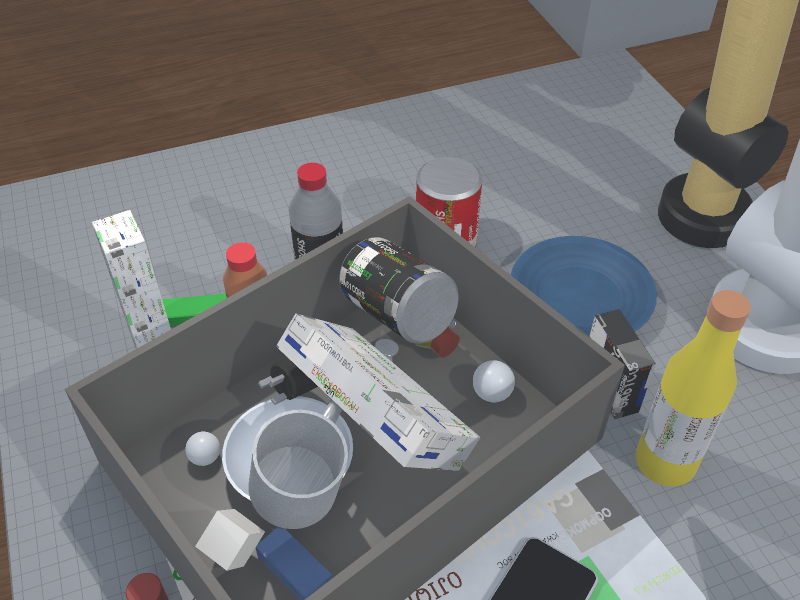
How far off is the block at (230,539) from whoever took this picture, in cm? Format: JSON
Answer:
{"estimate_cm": 75.5}
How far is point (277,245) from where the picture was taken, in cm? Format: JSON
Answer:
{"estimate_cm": 107.9}
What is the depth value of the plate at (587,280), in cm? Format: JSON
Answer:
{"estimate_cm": 103.5}
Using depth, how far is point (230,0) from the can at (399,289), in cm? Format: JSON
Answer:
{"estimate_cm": 268.8}
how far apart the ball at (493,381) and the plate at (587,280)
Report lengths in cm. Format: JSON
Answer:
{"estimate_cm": 21.9}
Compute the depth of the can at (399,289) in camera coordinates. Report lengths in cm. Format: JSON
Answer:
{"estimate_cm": 83.4}
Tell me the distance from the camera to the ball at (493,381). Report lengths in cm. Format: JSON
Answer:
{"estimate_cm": 88.8}
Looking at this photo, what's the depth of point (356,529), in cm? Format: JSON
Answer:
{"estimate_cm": 82.1}
